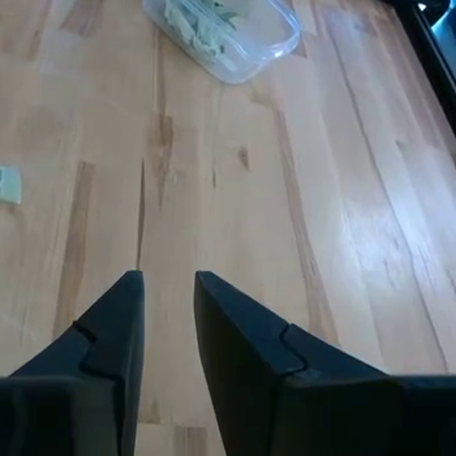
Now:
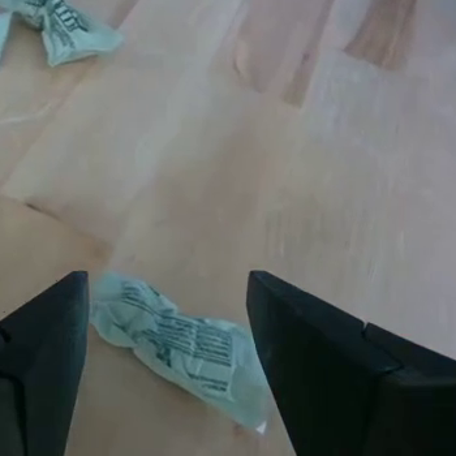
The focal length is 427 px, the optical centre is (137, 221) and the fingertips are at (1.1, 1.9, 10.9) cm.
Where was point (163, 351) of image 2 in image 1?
out of view
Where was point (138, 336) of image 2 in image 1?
out of view
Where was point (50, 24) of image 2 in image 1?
out of view
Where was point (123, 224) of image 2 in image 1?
out of view
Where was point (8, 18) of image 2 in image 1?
out of view
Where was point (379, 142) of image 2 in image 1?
[81, 76]
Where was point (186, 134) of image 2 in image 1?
out of view
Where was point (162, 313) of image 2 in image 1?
out of view
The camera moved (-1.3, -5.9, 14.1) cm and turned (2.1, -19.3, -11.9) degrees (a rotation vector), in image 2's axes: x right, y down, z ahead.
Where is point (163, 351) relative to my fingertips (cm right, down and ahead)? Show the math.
In image 1: out of view, so can't triangulate
Estimated depth ≈ 11.4 cm
Right of the camera = (x − centre x) × depth ÷ focal length = (163 − 137) × 11.4 ÷ 427 = 0.7 cm
Down from the camera = (y − centre y) × depth ÷ focal length = (351 − 221) × 11.4 ÷ 427 = 3.5 cm
From the fingertips = (right, down, depth) − fingertips = (0.7, 3.5, 11.4) − (1.1, 1.9, 10.9) = (-0.4, 1.6, 0.5) cm
Between the fingers? maybe
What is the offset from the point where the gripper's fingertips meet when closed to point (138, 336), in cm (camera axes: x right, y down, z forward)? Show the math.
In image 1: out of view, so can't triangulate
Estimated depth ≈ 11.5 cm
Right of the camera = (x − centre x) × depth ÷ focal length = (138 − 137) × 11.5 ÷ 427 = 0.0 cm
Down from the camera = (y − centre y) × depth ÷ focal length = (336 − 221) × 11.5 ÷ 427 = 3.1 cm
From the fingertips = (right, down, depth) − fingertips = (0.0, 3.1, 11.5) − (1.1, 1.9, 10.9) = (-1.1, 1.2, 0.6) cm
Between the fingers? maybe
